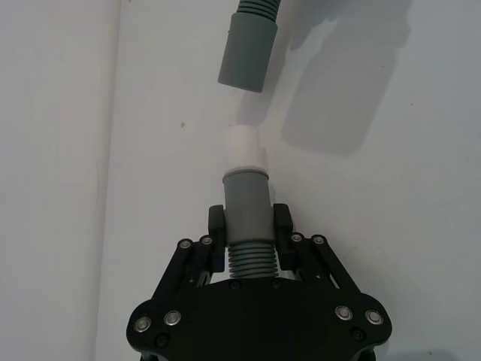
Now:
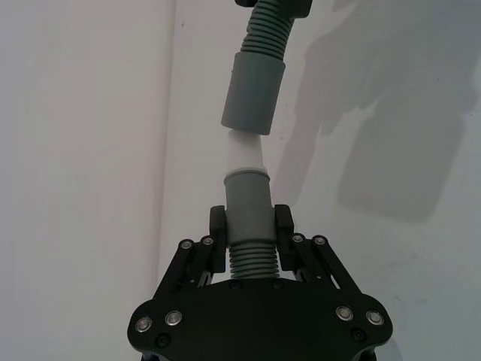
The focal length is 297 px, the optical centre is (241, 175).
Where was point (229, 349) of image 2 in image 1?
on the gripper
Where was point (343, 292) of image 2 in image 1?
on the gripper
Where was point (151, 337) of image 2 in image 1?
on the gripper
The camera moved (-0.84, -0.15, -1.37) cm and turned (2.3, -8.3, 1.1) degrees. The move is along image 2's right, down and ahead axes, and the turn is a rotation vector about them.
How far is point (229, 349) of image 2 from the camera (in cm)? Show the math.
Match in image 1: it moves with the camera, so can't triangulate
Estimated depth ≈ 8.0 cm
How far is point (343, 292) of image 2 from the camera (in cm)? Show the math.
Match in image 1: it moves with the camera, so can't triangulate
Estimated depth ≈ 9.7 cm
